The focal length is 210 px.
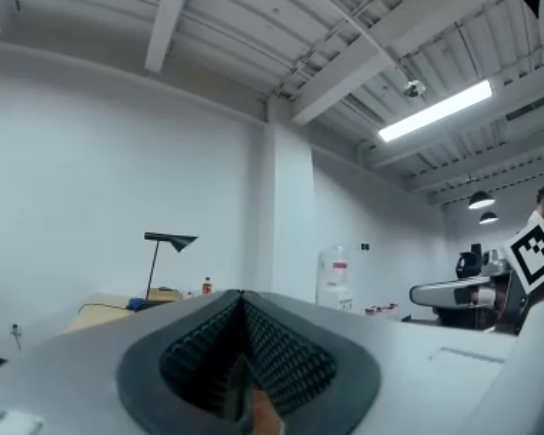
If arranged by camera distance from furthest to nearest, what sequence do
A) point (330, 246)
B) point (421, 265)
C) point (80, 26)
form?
1. point (421, 265)
2. point (330, 246)
3. point (80, 26)

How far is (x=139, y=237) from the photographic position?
4.740 ft

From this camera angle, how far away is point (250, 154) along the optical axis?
2147 millimetres

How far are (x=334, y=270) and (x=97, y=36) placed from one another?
3.403 meters

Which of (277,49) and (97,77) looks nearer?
(97,77)

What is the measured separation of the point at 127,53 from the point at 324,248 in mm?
2967

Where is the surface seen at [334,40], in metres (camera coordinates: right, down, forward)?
(0.639, -1.582, 1.568)

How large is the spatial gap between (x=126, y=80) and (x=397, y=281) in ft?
15.682

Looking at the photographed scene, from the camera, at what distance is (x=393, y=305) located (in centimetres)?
298.9

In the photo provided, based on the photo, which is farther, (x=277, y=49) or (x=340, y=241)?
(x=340, y=241)

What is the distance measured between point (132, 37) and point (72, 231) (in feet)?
6.112

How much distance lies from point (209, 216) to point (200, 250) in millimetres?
303

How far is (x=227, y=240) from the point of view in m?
1.888

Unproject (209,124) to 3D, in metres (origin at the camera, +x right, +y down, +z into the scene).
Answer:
(-0.598, -0.899, 1.891)

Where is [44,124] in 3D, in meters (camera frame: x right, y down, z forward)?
(-1.733, -0.661, 1.003)

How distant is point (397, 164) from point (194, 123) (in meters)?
3.819

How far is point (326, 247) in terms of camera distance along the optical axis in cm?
261.0

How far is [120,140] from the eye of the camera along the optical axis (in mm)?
1389

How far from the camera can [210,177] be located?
185.3 cm

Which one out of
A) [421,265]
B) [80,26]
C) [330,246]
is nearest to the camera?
[80,26]

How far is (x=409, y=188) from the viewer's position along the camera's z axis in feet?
14.550

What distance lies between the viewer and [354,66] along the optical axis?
1560 millimetres
